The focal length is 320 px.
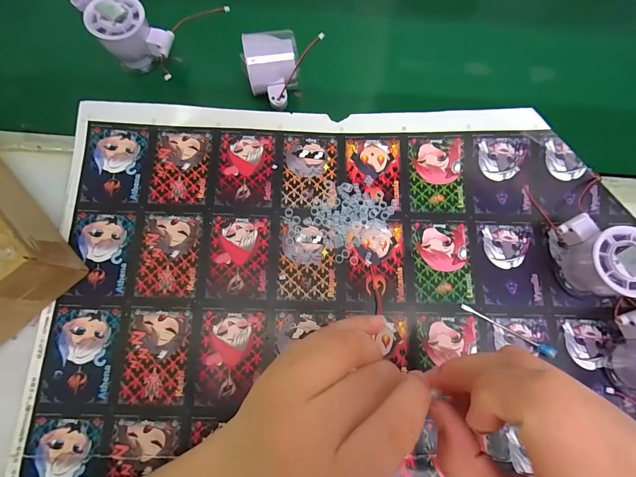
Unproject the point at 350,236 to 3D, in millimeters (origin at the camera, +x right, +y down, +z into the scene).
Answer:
(32, -2, 317)

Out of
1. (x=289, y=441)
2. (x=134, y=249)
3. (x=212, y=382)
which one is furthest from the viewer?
(x=134, y=249)

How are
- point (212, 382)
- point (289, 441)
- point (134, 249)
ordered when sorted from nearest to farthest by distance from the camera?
point (289, 441), point (212, 382), point (134, 249)

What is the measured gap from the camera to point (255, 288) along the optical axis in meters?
0.303

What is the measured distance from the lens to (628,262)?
261 millimetres

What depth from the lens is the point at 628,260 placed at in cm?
26.2

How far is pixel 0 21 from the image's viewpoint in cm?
43.1

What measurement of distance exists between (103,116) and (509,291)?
46.0cm

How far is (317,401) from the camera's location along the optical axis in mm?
146

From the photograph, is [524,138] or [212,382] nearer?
[212,382]

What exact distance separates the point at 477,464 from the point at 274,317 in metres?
0.196

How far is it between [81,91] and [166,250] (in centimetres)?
44.4

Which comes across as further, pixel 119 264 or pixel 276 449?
pixel 119 264

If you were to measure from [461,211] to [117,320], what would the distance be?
1.155 ft

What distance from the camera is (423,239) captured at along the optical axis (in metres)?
0.321

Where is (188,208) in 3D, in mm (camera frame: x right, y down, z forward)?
(-130, -30, 319)

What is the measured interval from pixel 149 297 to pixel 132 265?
36mm

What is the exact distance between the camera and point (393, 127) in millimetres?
342

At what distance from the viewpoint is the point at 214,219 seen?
1.034 feet

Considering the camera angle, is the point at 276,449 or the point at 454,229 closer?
the point at 276,449

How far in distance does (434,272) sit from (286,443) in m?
0.221

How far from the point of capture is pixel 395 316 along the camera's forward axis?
30.2 cm

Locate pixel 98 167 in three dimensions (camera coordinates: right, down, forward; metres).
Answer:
(-0.227, -0.073, 0.328)
